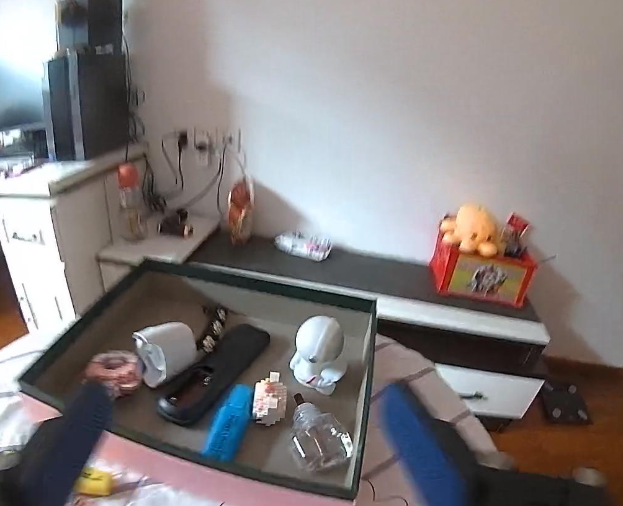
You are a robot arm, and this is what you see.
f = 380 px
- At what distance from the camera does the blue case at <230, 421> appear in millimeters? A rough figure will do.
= 288
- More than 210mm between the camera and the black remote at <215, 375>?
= yep
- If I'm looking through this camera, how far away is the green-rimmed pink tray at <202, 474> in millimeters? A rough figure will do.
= 219
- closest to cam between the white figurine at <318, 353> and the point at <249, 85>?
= white figurine at <318, 353>
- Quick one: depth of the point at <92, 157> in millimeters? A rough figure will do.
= 1066
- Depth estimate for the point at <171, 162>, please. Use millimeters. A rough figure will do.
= 1341
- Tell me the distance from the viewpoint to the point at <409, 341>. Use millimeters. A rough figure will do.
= 1103
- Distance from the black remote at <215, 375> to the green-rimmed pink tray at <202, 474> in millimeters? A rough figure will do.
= 120
